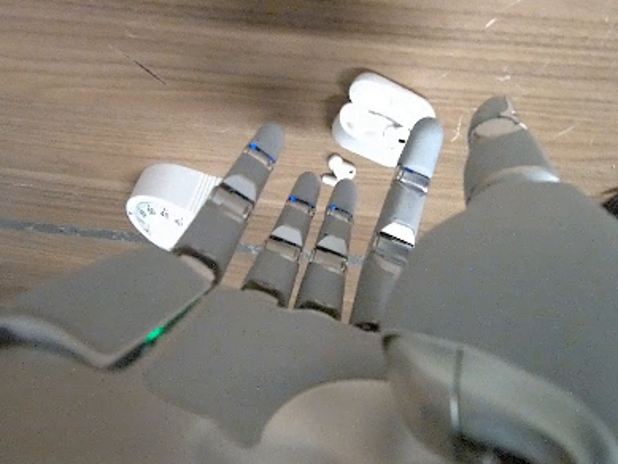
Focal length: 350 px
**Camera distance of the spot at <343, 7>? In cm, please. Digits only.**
19.8

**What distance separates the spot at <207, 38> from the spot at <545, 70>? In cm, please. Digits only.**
20.9

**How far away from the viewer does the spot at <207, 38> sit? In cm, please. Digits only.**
22.7

